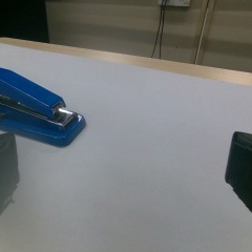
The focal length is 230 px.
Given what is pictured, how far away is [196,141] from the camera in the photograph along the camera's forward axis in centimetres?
23.9

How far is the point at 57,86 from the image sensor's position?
1.079ft

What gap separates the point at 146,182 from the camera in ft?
0.640

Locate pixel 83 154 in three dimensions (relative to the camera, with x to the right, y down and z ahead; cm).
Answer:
(-4.1, 2.8, 21.8)

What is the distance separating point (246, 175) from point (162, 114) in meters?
0.192

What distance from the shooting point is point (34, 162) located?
0.208 m

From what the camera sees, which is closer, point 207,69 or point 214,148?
point 214,148

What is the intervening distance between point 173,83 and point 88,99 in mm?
127

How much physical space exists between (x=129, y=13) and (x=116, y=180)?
4.584 ft

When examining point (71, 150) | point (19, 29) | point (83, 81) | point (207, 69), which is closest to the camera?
point (71, 150)

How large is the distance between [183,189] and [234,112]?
0.456 ft

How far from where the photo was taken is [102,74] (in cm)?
36.5

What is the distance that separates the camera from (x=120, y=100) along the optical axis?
30.1cm

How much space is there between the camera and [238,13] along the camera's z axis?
1258 millimetres

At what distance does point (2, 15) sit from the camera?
37.95 inches

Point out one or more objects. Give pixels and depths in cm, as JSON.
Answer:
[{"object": "stapler", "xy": [26, 105], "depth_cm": 22.9}]

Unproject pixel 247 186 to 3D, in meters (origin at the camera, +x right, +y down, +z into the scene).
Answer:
(0.043, 0.022, 0.086)

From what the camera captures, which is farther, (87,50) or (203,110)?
(87,50)
